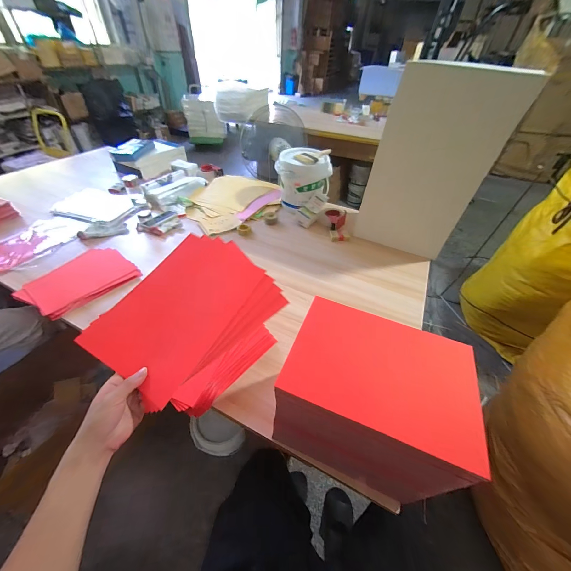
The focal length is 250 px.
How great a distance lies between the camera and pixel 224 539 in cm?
46.0

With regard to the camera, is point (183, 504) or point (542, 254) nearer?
point (183, 504)

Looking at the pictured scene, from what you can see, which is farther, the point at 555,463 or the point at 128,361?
the point at 555,463

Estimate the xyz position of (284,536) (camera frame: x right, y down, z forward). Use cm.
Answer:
(-0.3, 50.1, 50.0)

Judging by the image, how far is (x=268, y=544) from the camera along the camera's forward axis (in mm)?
479

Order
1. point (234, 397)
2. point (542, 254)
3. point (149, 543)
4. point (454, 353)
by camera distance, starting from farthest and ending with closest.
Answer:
point (542, 254) → point (149, 543) → point (234, 397) → point (454, 353)

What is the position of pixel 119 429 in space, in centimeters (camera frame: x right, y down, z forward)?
(-26.0, 22.6, 39.3)

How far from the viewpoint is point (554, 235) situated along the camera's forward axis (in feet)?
4.281

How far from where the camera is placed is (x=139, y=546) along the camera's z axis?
3.223 feet

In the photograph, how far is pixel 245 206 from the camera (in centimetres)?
132.9

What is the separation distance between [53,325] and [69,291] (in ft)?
1.206

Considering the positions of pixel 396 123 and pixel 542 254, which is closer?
pixel 396 123

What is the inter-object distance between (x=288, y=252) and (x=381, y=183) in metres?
0.484

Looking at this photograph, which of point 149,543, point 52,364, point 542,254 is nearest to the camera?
point 149,543

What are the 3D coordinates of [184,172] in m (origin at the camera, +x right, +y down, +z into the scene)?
(-0.624, -0.700, 1.554)

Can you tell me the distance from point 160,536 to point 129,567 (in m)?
0.116

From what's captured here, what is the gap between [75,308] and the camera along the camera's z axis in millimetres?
817

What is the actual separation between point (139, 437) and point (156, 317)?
3.152ft

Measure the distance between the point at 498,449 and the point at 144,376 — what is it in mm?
1281

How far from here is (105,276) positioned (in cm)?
90.7

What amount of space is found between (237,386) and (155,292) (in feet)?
1.110

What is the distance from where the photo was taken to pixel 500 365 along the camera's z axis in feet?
5.196

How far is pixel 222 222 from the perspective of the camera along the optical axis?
1.221 metres
